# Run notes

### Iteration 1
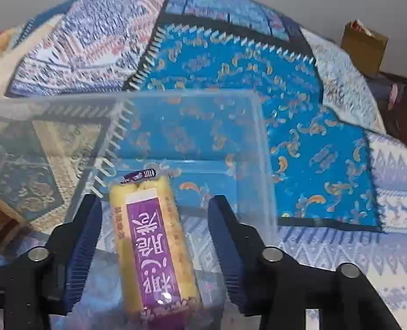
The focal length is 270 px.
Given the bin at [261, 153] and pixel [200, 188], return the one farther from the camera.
Pixel [200, 188], by depth.


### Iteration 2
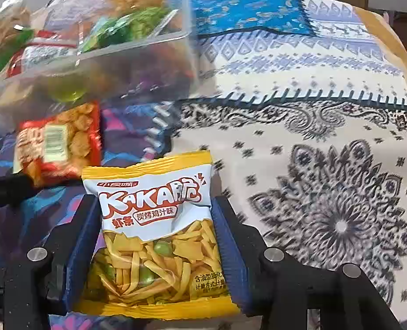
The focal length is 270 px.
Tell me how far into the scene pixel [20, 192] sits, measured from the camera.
5.8 inches or so.

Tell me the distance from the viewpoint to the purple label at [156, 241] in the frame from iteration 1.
Roughly 6.4 inches.

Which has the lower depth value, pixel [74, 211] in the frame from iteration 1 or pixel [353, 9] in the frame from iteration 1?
Closer: pixel [74, 211] in the frame from iteration 1


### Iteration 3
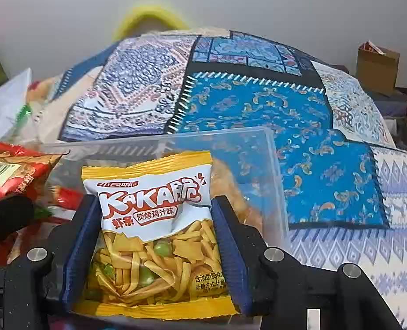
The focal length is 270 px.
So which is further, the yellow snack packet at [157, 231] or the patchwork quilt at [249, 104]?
Probably the patchwork quilt.

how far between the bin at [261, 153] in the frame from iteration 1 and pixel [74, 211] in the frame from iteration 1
Just about 5.9 inches.

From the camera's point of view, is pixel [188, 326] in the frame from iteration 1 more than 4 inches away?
yes

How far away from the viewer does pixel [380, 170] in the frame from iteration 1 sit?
Roughly 9.5 inches from the viewpoint.

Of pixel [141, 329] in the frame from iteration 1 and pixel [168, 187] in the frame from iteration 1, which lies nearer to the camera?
Going with pixel [141, 329] in the frame from iteration 1.

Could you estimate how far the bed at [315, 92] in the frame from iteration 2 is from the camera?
8.3 inches.

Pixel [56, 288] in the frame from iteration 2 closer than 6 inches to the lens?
yes

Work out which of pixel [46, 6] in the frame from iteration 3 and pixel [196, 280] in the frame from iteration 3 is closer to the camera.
Going with pixel [196, 280] in the frame from iteration 3.

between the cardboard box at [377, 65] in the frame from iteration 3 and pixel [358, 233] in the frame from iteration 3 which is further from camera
Farther: the cardboard box at [377, 65] in the frame from iteration 3

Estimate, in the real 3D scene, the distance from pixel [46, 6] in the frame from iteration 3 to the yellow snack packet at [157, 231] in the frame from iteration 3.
About 58.5 inches.

